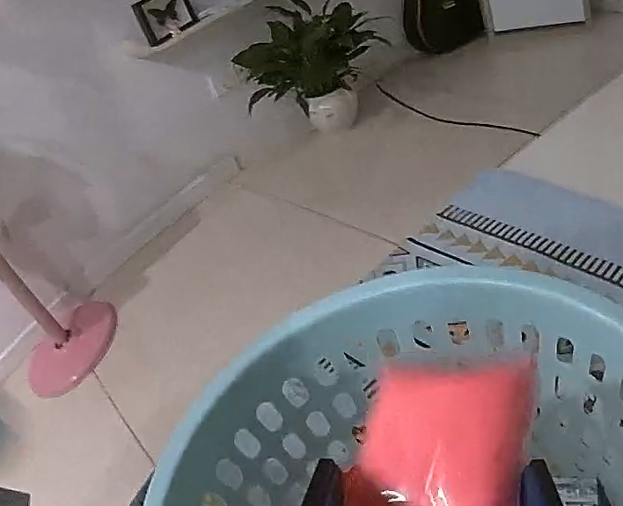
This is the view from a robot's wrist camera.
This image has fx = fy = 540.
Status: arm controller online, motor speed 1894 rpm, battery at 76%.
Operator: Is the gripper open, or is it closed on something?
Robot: Closed on a packet
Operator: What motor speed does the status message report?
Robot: The reported motor speed is 1894 rpm.
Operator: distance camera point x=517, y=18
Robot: The camera sees point x=517, y=18 at a depth of 7.2ft.
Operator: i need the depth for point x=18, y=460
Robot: Point x=18, y=460 appears at a camera distance of 4.4ft.
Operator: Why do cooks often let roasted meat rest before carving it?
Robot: Resting helps the meat hold on to its juices when it is cut.
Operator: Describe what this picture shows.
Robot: A gripper holds a soft reddish-pink packet over a light blue plastic basket in a room with a tiled floor, a patterned rug and a potted plant by the wall.
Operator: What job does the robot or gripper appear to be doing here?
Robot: Moving a packet at a basket
